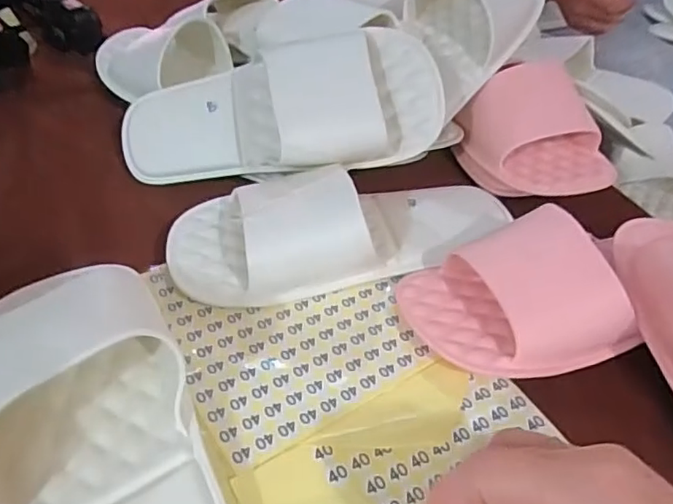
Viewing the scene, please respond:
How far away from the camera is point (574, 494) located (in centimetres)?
20.1

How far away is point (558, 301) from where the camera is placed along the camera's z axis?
34.5 cm

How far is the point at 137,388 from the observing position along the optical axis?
0.306 m

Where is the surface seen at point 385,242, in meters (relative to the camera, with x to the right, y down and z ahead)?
(0.034, -0.007, 0.410)

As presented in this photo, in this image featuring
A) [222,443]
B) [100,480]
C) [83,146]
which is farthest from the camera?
[83,146]

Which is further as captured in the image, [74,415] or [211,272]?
[211,272]

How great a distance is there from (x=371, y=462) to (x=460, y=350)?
85 millimetres

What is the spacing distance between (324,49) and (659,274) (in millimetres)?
265

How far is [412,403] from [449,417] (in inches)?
0.84

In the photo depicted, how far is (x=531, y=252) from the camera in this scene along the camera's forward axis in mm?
359

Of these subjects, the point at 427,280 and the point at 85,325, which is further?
the point at 427,280

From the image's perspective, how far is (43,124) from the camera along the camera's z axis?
0.502m

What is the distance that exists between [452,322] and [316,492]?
0.134 meters

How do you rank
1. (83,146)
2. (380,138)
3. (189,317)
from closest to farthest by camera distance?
(189,317) → (380,138) → (83,146)

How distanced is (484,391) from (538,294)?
6.5 cm

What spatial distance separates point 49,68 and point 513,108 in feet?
1.493

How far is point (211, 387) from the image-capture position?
32.5 cm

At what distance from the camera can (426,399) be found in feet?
1.087

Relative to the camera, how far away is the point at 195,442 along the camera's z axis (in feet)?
0.938

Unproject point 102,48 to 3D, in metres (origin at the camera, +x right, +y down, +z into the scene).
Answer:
(-0.224, -0.195, 0.544)

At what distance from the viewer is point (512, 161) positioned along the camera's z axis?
0.480 metres

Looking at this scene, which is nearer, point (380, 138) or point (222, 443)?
point (222, 443)

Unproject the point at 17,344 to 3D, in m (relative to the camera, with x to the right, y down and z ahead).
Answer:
(-0.164, 0.048, 0.290)
